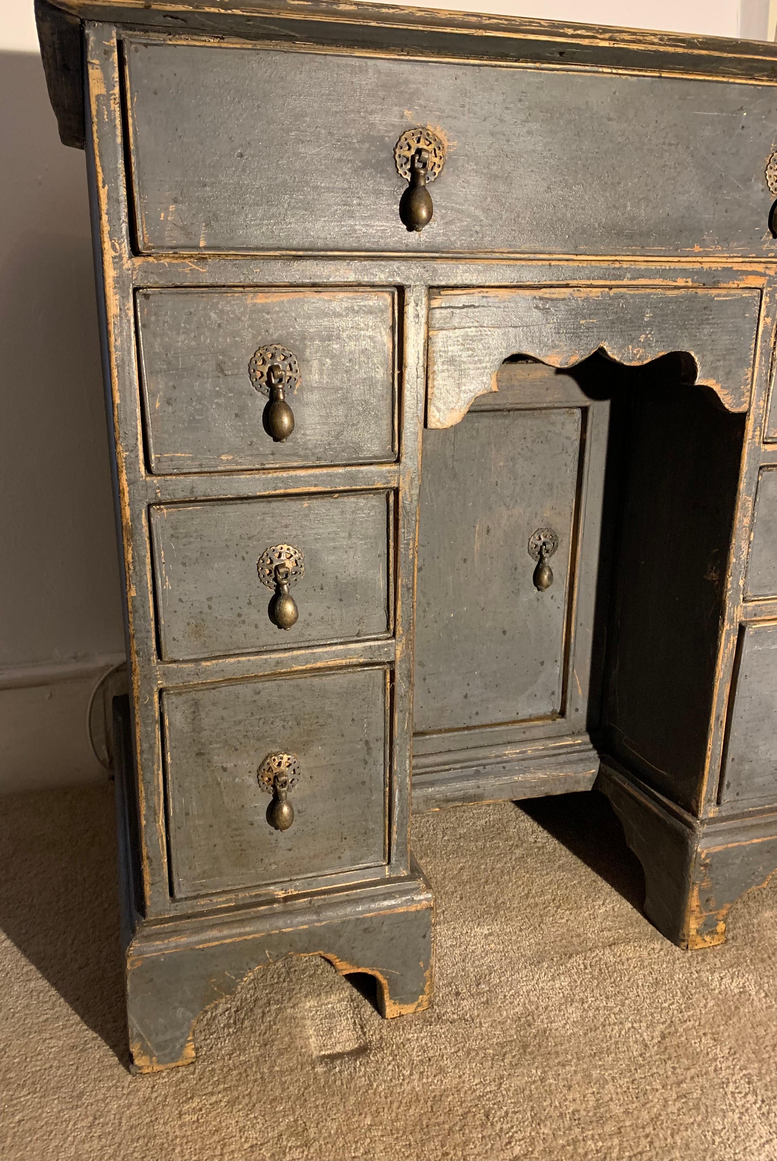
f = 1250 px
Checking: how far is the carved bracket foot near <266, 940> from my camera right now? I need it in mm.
999
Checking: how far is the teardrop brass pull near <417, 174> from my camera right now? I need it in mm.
888
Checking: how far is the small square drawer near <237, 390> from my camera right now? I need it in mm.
895
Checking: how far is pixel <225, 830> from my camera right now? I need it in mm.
985
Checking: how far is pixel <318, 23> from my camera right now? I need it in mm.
833
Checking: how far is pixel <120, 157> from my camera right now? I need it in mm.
838
